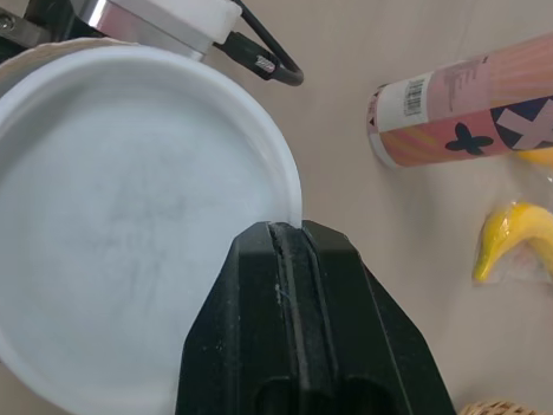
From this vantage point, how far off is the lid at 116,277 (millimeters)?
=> 98 millimeters.
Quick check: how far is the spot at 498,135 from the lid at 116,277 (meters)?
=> 0.254 meters.
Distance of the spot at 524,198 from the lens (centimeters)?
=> 48.3 centimeters.
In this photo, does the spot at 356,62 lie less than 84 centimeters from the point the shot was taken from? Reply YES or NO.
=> YES.
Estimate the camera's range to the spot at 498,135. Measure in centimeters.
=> 28.2 centimeters.
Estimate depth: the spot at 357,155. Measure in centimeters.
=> 33.6 centimeters.
